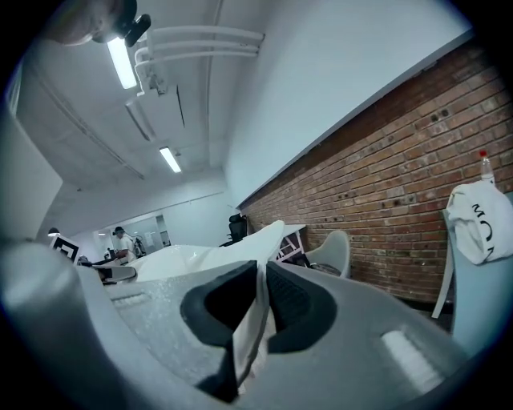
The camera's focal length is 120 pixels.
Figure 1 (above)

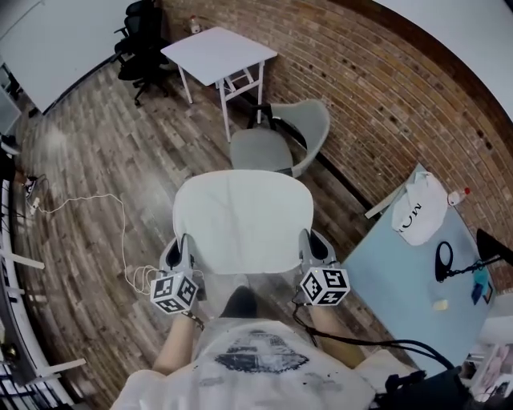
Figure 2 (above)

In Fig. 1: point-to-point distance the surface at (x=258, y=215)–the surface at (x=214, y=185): 7.9 feet
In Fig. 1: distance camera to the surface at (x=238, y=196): 11.1 feet
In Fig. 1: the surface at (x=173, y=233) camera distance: 11.5 feet
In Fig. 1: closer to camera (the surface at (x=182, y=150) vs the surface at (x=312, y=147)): the surface at (x=312, y=147)
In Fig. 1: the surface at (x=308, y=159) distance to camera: 3.5 feet
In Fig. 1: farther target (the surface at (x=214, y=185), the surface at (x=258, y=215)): the surface at (x=214, y=185)
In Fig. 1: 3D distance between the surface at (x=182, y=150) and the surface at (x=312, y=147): 10.9 feet
